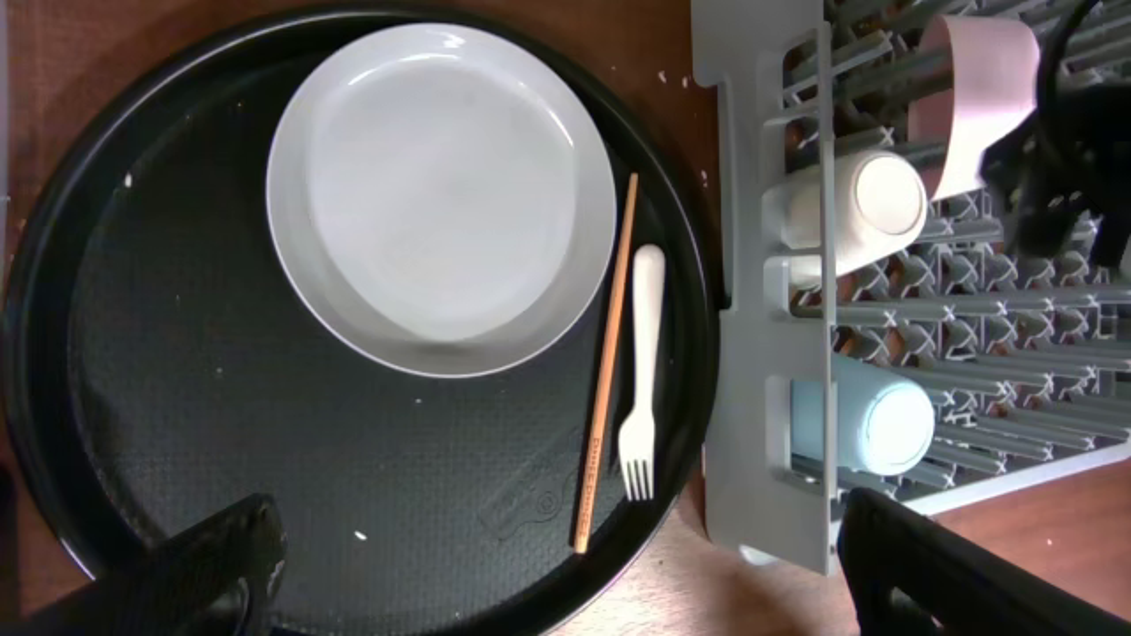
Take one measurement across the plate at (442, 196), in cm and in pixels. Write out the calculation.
Real size ≈ 18.5 cm
Edge pixels: (272, 234), (608, 167)
Size in pixels = √((608 − 272)² + (234 − 167)²) = 343 px
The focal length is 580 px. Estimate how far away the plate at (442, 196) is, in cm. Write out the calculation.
Distance from the camera = focal length × real size / size in pixels = 580 × 18.5 / 343 = 31.3 cm
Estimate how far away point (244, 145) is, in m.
0.283
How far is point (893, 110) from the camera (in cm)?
39.7
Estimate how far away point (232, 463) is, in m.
0.286
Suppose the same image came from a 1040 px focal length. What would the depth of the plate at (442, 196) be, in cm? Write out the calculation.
Distance from the camera = focal length × real size / size in pixels = 1040 × 18.5 / 343 = 56.1 cm
